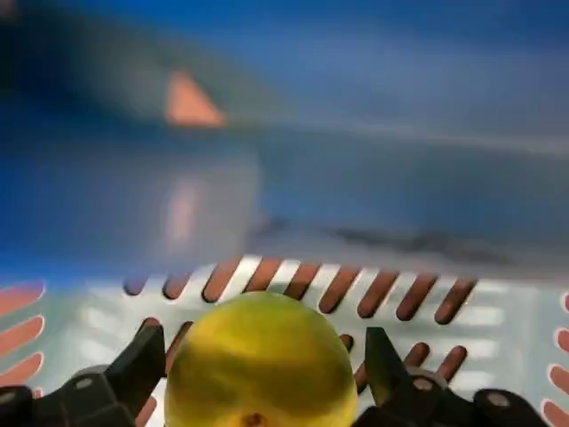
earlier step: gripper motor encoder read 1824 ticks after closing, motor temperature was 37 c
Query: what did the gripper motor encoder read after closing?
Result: it read 1824 ticks.
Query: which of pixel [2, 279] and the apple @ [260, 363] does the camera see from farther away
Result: It's pixel [2, 279].
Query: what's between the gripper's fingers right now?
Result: a round yellow-green fruit sits between the two black fingers, though it's hard to tell if they're gripping it firmly.
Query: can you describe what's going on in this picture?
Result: a round yellow-green fruit is between two black gripper fingers at the bottom of the view. behind it is a pale slotted surface, like the inside of a plastic basket, with reddish brown showing through the slots. the top of the view is filled by something blurry and blue close to the camera.
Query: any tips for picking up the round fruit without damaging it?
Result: grip it gently around its sides and don't squeeze too hard, since fruit can bruise.
